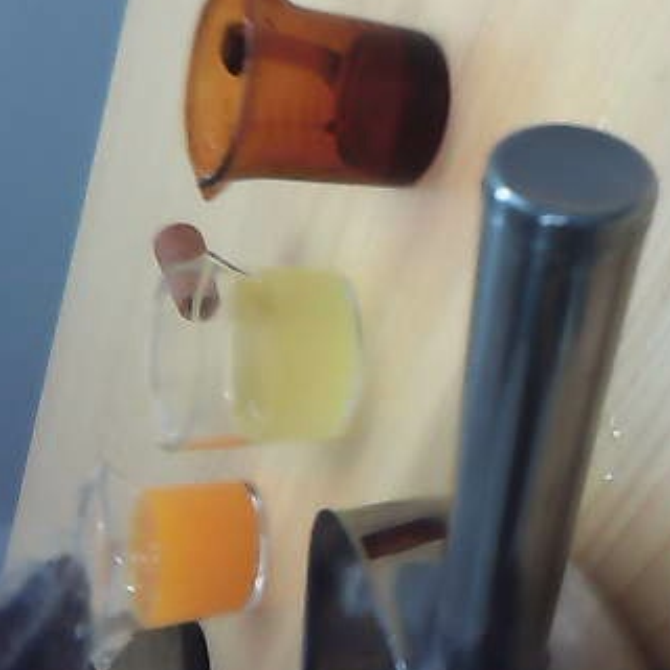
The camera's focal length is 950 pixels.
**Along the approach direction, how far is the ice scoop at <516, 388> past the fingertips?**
around 0.018 m

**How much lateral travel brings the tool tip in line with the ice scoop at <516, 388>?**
right 0.013 m

